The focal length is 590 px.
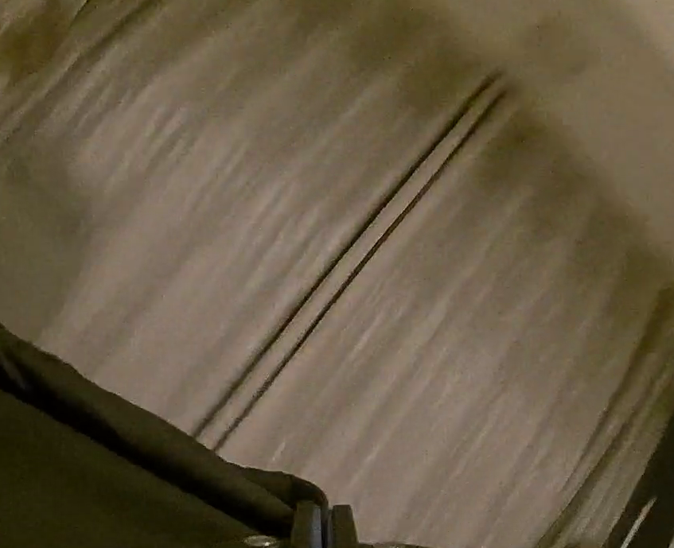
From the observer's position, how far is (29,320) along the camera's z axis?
1.445 m

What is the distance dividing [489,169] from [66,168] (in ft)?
4.576

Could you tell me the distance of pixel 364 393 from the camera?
1.735 metres

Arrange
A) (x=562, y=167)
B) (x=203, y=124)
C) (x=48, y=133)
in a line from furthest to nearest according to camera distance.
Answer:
(x=562, y=167) → (x=203, y=124) → (x=48, y=133)

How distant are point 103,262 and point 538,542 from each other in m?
1.692

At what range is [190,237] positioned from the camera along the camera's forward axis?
169.1cm

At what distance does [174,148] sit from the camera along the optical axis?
1.739 metres

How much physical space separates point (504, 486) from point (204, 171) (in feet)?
4.560

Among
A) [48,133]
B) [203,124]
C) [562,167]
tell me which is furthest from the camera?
[562,167]

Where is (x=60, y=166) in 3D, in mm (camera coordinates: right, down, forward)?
(-793, -337, 1577)

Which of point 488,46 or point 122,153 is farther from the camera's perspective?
point 488,46

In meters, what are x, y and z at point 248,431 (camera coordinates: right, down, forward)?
(-0.248, 0.438, 1.610)

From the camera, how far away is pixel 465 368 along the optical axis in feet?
6.082

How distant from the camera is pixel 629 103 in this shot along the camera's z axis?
1.989 m

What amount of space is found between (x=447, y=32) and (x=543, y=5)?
15.43 inches

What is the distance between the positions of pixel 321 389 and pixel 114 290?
662mm

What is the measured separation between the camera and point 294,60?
6.329ft

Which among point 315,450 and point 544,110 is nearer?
point 315,450

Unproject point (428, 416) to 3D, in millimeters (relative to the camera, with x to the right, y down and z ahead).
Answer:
(284, 434, 1782)

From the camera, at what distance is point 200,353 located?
1.622m

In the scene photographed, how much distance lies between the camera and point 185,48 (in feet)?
5.995

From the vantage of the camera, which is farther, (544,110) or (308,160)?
(544,110)

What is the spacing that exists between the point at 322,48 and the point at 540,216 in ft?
3.193
